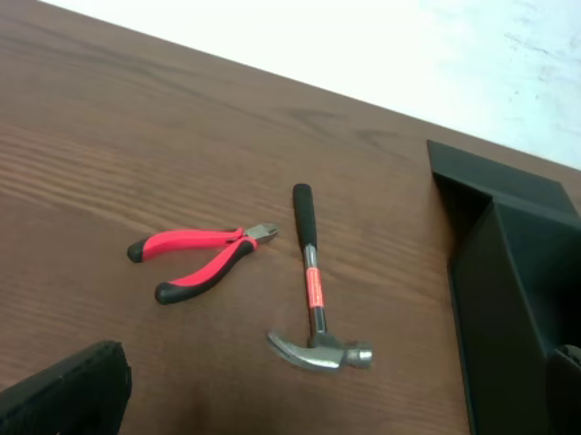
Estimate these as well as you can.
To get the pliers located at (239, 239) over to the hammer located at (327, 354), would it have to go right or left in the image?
Right
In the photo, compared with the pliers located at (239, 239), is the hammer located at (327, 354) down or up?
Down
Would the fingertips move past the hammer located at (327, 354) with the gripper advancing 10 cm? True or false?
False
